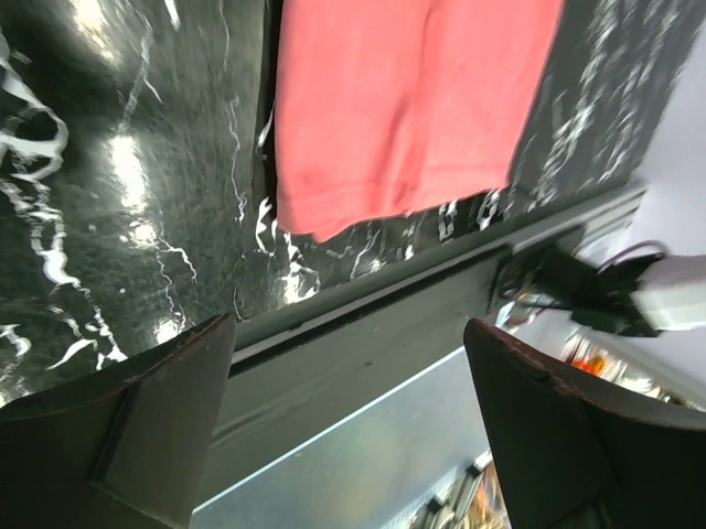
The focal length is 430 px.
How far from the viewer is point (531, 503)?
0.09 meters

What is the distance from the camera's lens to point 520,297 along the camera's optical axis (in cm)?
54.8

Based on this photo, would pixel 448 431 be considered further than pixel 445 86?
Yes

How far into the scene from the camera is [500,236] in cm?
46.9

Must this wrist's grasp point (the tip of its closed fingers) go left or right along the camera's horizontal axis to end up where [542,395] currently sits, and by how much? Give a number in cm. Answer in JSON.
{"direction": "right", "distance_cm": 4.0}

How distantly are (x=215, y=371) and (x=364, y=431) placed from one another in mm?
373

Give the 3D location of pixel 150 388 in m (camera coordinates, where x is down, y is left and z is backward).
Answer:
(0.024, 0.041, -0.086)

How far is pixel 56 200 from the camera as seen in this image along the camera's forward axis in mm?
184

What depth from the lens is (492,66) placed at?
0.31 m

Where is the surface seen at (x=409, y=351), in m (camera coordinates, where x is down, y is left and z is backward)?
(0.085, -0.057, -0.442)

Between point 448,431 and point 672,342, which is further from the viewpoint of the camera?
point 672,342

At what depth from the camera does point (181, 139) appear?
0.673ft

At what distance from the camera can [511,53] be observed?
0.32 meters

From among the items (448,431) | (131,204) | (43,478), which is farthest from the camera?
(448,431)

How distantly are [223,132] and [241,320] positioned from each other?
12.3 cm

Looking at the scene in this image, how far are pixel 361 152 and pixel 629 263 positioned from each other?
0.35 m

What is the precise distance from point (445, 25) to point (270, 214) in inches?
6.27

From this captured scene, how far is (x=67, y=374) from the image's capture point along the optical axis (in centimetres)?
22.5

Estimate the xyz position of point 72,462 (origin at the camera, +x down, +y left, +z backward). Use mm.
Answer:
(29, 42, -63)

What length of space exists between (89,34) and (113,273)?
0.353 ft

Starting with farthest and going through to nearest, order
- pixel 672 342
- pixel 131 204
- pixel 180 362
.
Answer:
pixel 672 342
pixel 131 204
pixel 180 362

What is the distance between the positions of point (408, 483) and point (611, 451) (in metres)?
0.65

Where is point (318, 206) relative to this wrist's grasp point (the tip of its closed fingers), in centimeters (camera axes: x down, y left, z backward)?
(-5.7, 2.0, -11.0)

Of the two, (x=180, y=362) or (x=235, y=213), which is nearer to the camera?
(x=180, y=362)

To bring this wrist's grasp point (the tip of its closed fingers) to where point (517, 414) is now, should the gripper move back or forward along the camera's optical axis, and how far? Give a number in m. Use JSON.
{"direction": "back", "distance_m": 0.049}

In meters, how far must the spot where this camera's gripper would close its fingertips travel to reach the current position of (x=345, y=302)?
0.20

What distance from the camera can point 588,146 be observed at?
49.0cm
